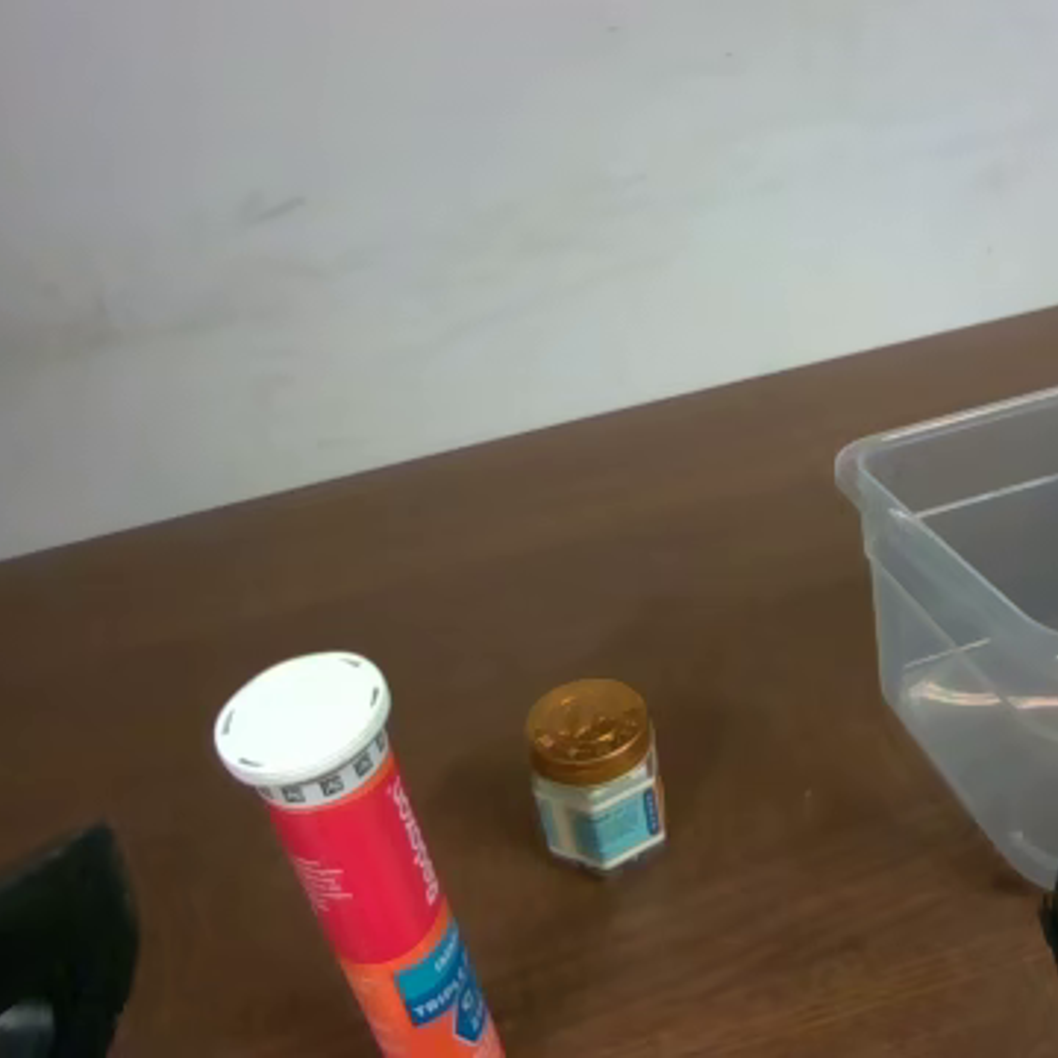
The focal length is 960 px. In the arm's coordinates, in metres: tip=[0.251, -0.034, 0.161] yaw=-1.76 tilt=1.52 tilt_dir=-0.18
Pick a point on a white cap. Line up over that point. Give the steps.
White cap: at (304, 715)
Going straight down, the gripper lands: below the picture
Gap right in the picture ≈ -0.061 m
Gap up in the picture ≈ 0.072 m
Picture right, in the arm's axes = (cos(yaw), sin(yaw)) = (cos(-1.76), sin(-1.76)) = (-0.188, -0.982)
Picture up, in the arm's axes = (-sin(yaw), cos(yaw)) = (0.982, -0.188)
Move = gap right × picture right + gap up × picture up = -0.061 × (-0.188, -0.982) + 0.072 × (0.982, -0.188) = (0.082, 0.046) m
Goal = tip + move = (0.251, -0.034) + (0.082, 0.046) = (0.333, 0.012) m
Length of the move = √(0.082² + 0.046²) = 0.094 m
Lined up before moving (within 0.02 m)? 0.094 ≥ 0.02, so no
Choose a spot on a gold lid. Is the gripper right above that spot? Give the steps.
Gold lid: at (598, 777)
Going straight down, the gripper lands: below the picture
Gap right in the picture ≈ -0.021 m
Gap up in the picture ≈ 0.147 m
Picture right, in the arm's axes = (cos(yaw), sin(yaw)) = (cos(-1.76), sin(-1.76)) = (-0.188, -0.982)
Picture up, in the arm's axes = (-sin(yaw), cos(yaw)) = (0.982, -0.188)
Move = gap right × picture right + gap up × picture up = -0.021 × (-0.188, -0.982) + 0.147 × (0.982, -0.188) = (0.148, -0.007) m
Goal = tip + move = (0.251, -0.034) + (0.148, -0.007) = (0.399, -0.041) m
Length of the move = √(0.148² + (-0.007)²) = 0.148 m
Lined up (within 0.02 m)? 0.148 ≥ 0.02, so no
